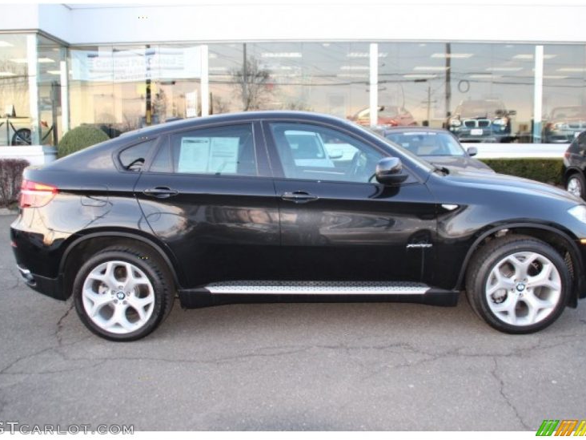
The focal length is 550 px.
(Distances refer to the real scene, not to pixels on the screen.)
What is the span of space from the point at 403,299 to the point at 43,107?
12.5 metres

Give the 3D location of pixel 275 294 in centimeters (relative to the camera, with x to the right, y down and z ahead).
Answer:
(-13, 56, 412)

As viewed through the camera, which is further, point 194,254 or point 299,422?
point 194,254

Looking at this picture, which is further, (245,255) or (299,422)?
(245,255)

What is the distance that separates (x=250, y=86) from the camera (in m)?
16.1

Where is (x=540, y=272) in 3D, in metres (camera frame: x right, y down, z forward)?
(1.87, 0.39, 4.15)

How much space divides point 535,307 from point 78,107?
14.8 meters

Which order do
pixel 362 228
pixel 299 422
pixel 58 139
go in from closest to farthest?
pixel 299 422, pixel 362 228, pixel 58 139

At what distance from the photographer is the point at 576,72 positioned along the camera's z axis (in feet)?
53.3

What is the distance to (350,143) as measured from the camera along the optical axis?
429cm

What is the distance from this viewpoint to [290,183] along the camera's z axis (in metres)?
4.12

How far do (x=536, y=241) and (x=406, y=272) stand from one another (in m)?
1.01

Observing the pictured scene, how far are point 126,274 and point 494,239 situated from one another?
112 inches

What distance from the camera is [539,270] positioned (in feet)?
13.8

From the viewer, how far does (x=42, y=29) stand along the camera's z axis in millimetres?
13203

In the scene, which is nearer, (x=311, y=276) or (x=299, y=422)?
(x=299, y=422)

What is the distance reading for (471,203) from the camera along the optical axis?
4.09 m

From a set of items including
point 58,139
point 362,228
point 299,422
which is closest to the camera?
point 299,422

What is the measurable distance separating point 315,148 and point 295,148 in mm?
165

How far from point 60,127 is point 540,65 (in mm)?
13789

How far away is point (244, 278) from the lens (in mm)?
4178

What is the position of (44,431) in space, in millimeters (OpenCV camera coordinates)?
(-1378, 1171, 3071)

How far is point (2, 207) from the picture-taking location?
35.9 feet
